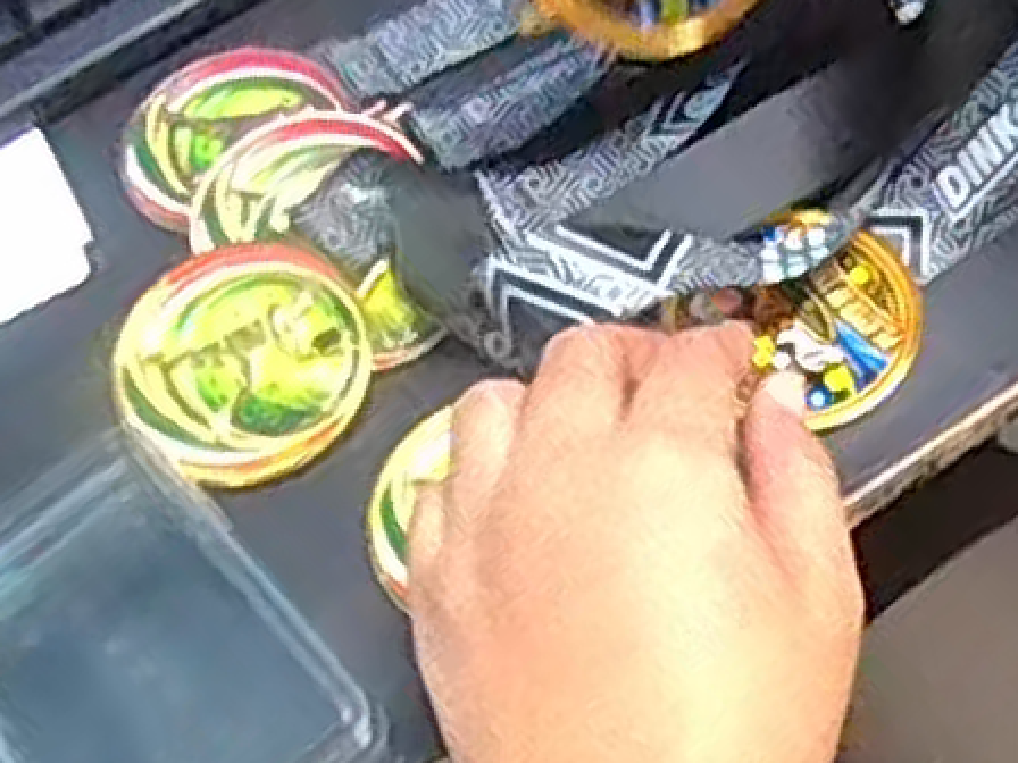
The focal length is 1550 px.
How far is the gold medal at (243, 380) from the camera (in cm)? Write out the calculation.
Opposite edges: (110, 365), (375, 367)
Physical size: about 6.6 cm
Size in pixels = sqrt((375 - 110)^2 + (367 - 365)^2) = 265 px
Depth = focal length * physical size / size in pixels = 1550 * 6.6 / 265 = 38.6 cm
